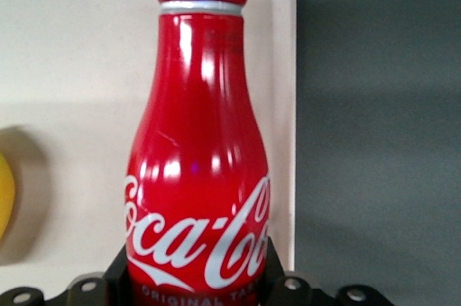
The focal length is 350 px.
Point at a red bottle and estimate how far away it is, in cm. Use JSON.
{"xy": [198, 181], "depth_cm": 9.8}
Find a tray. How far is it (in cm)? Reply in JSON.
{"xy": [41, 22], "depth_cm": 17.3}
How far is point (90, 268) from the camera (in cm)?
19.1
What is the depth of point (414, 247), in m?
0.180
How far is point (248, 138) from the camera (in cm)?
10.6
